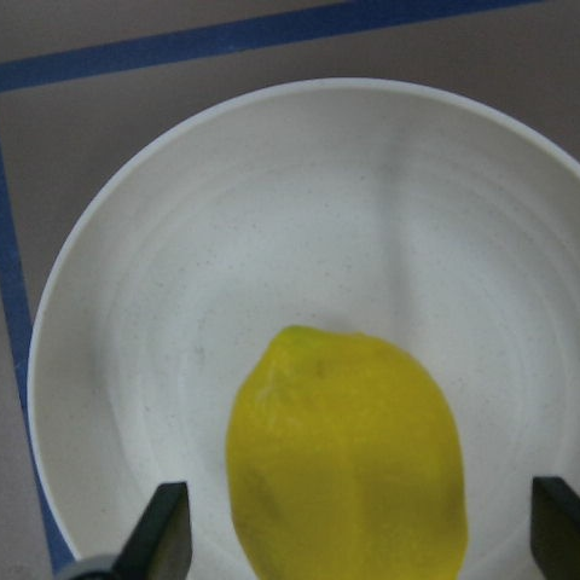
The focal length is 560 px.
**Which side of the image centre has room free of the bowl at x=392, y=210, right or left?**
left

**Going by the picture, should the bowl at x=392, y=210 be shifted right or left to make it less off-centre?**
left

